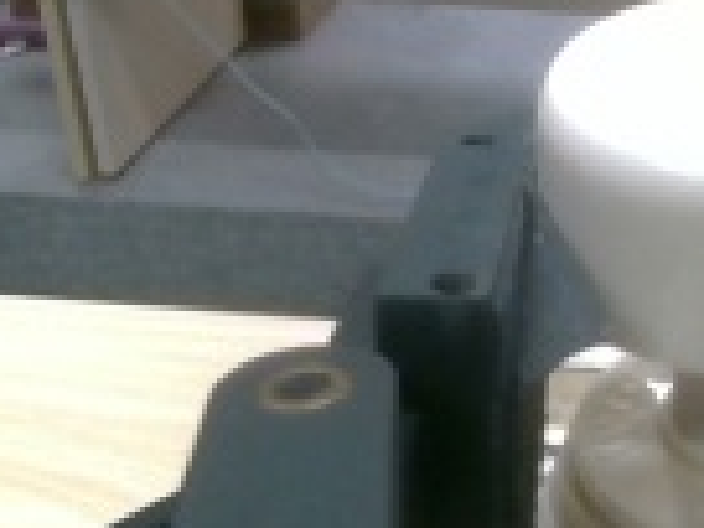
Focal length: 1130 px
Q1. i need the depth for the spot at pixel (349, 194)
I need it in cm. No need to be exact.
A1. 179 cm

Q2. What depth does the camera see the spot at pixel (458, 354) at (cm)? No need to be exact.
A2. 8 cm

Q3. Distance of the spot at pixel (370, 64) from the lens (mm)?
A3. 2166 mm

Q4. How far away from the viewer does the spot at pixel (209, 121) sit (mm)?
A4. 2016 mm

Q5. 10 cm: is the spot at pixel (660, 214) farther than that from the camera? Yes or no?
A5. No

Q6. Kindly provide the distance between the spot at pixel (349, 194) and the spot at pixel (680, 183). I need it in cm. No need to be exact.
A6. 172 cm

